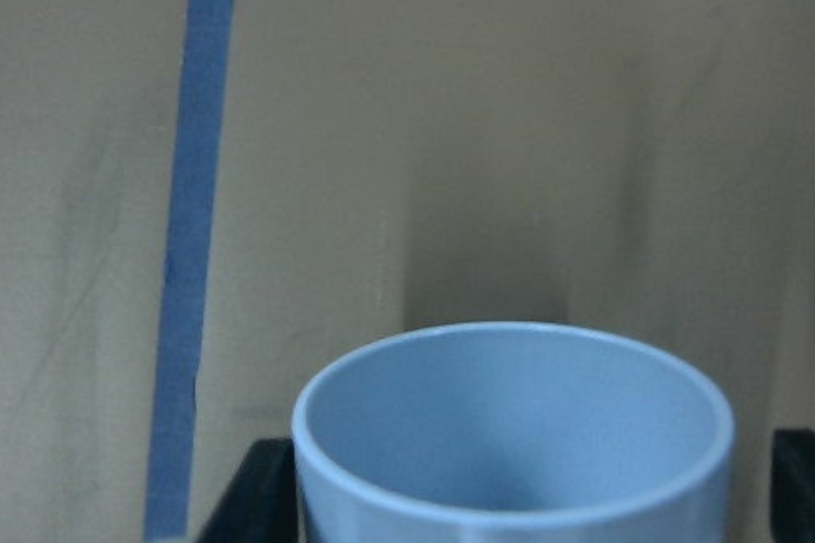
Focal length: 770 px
The cup — depth?
17.3cm.
Which way is the cup from the fingertips, left or right, and how far?
Left: 1.0cm.
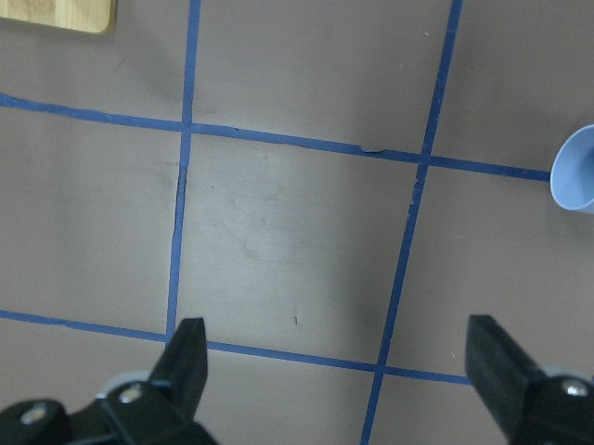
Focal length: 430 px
The cup — depth?
42.0cm.
Which way is the cup from the fingertips, left or right, and how far?
Right: 24.2cm.
